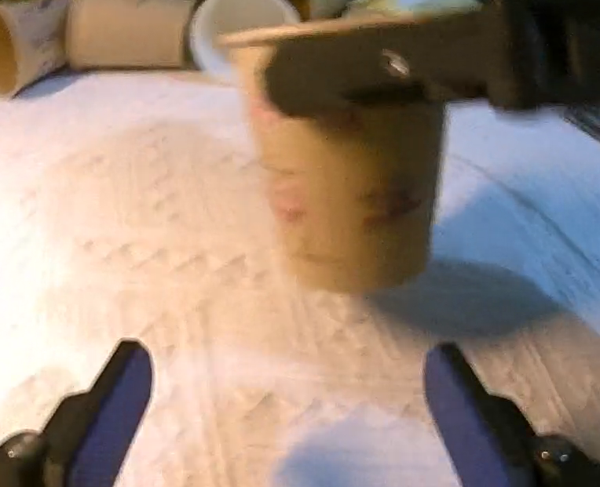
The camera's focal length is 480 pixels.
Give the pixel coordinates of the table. [53, 272]
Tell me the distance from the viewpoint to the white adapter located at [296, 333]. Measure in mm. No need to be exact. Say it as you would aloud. Not visible
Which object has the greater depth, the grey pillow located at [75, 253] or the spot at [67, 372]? Can't see any grey pillow
